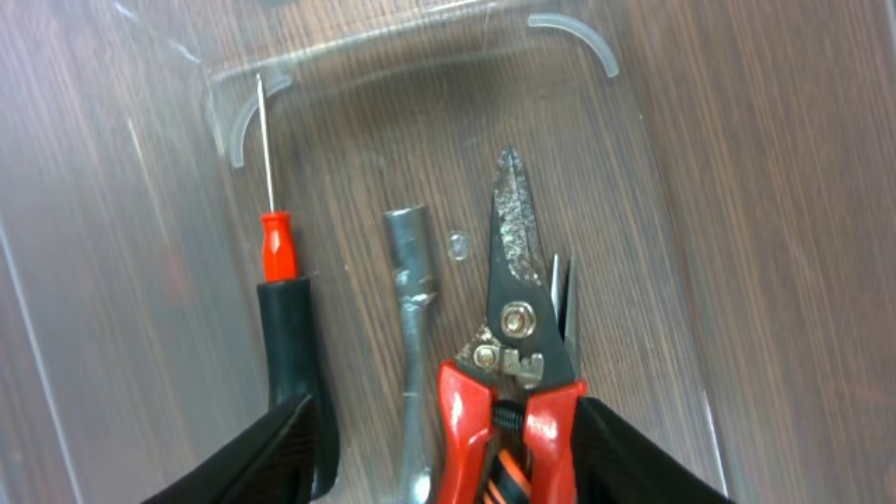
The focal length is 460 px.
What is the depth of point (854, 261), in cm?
17.4
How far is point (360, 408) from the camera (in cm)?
17.2
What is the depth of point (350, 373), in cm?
17.1
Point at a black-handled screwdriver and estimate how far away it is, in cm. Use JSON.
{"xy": [284, 291], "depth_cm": 15.2}
